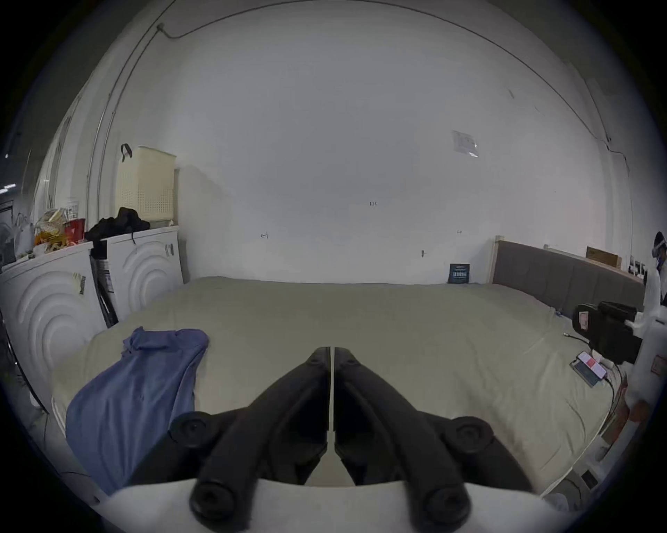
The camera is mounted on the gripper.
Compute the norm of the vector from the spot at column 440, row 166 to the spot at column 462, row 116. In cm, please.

50.9 centimeters

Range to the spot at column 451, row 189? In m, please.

1.056 meters

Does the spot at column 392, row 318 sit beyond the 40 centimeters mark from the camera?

yes

